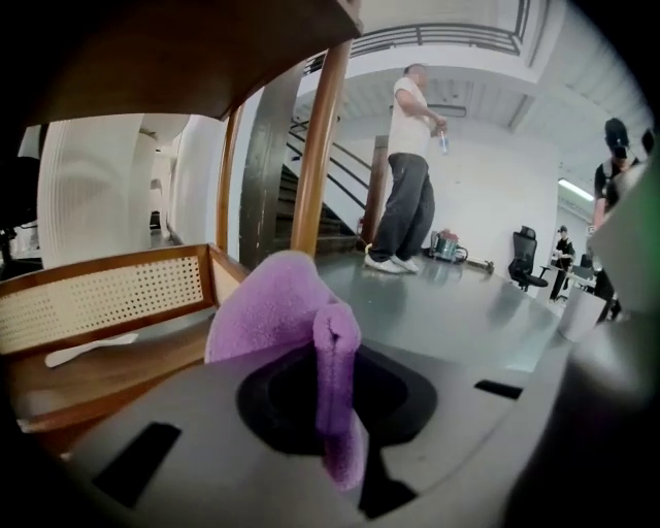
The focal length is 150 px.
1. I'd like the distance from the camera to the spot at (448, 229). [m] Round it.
2.1 metres
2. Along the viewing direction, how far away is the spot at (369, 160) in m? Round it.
2.6 metres
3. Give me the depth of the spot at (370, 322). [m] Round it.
0.4 metres
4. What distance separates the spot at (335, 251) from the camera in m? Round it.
1.3 metres
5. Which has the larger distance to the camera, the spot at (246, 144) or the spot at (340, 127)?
The spot at (340, 127)
